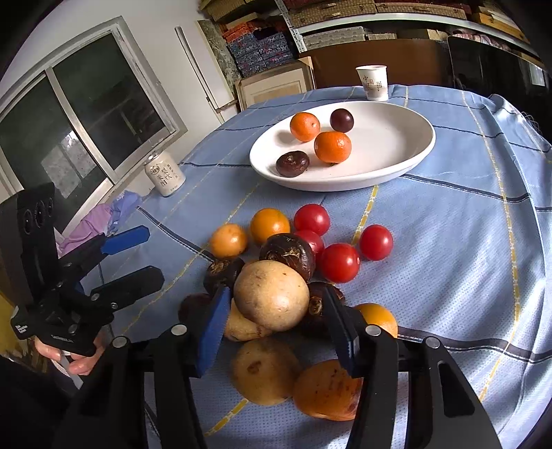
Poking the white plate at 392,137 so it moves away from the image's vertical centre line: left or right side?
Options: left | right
left
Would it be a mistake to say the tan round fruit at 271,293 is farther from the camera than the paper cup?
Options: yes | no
yes
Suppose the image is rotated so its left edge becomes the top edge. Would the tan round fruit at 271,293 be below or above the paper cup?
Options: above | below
above
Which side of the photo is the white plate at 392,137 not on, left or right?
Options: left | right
left
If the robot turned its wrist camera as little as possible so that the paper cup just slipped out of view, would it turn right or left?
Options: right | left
left
